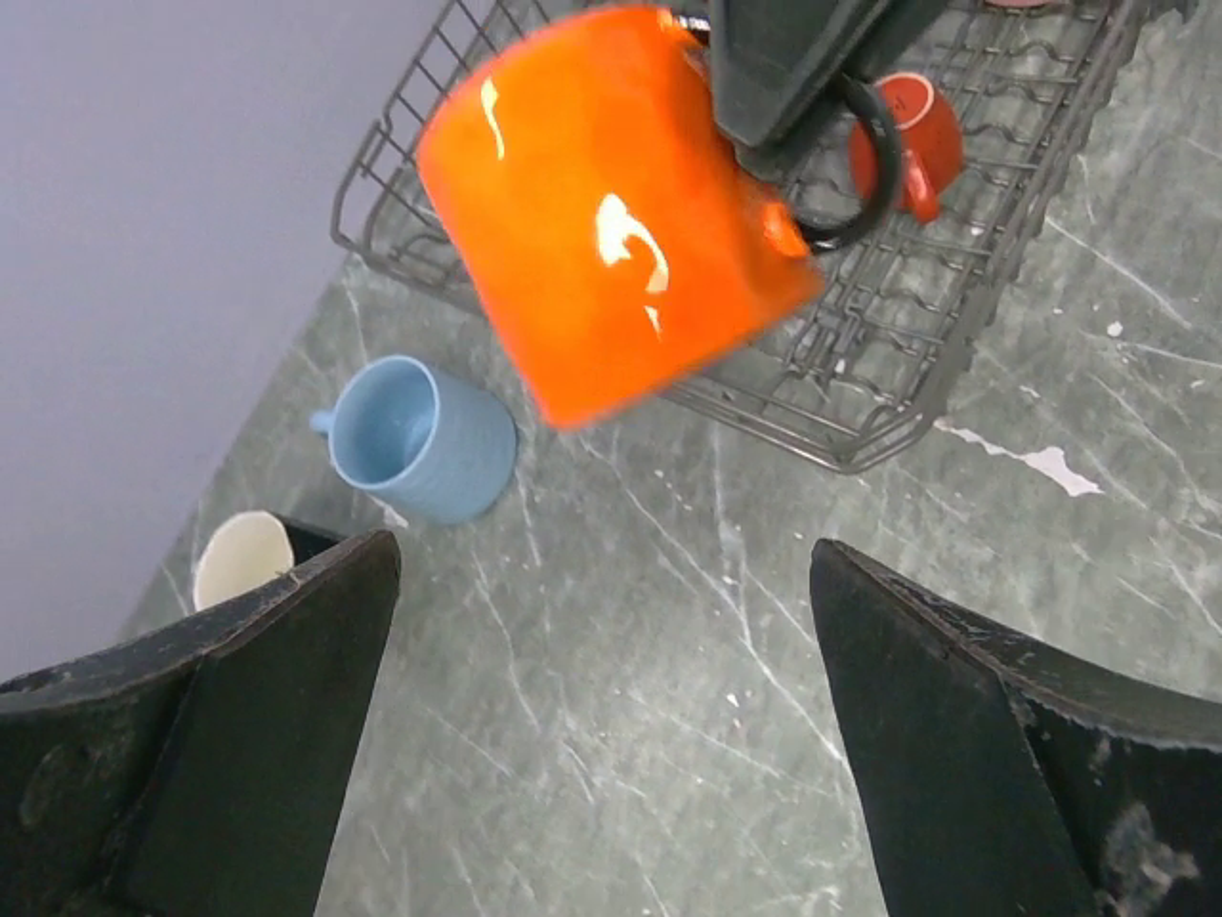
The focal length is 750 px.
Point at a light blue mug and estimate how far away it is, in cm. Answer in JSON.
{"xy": [430, 469], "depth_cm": 46.6}
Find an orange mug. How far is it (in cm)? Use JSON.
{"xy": [625, 256], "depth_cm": 16.8}
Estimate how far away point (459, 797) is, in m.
0.478
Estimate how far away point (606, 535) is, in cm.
48.6
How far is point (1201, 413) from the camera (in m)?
0.365
